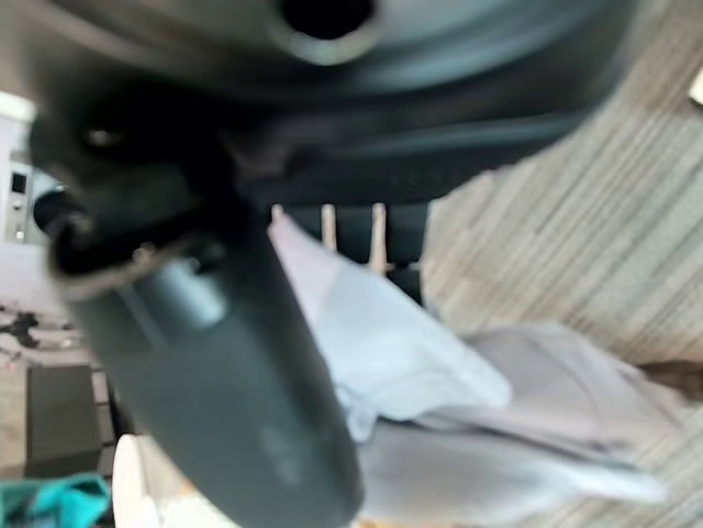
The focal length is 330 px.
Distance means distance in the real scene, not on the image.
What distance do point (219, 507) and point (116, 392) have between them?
0.047 metres

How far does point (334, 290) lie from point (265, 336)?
0.140 ft

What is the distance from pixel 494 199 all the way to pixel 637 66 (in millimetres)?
328

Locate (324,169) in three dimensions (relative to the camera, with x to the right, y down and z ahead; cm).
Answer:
(-0.5, -2.1, 6.7)

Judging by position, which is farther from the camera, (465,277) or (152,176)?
(465,277)

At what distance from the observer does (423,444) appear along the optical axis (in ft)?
0.448

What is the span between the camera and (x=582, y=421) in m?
0.134

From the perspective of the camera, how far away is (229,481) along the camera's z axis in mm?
89

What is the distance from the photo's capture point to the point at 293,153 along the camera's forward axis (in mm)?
61

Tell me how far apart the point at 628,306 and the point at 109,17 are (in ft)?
2.515

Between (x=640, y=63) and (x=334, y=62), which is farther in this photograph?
(x=640, y=63)

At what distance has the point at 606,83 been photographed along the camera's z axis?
5.8 centimetres

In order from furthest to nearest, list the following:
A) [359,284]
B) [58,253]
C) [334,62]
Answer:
[359,284] > [58,253] > [334,62]

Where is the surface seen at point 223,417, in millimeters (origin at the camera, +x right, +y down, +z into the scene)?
(-30, 33, 78)

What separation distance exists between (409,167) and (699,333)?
2.361ft

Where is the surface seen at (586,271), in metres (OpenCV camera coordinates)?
(0.455, -0.007, 0.640)

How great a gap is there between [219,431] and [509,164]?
9.0 centimetres

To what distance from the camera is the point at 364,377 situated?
0.121 metres

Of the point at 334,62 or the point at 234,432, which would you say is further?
the point at 234,432

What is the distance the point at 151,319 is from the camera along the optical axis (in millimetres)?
63

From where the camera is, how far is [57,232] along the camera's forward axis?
6.9 centimetres

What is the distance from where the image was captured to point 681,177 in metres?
0.546

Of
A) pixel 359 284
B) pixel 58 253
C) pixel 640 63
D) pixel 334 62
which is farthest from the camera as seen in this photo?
pixel 640 63
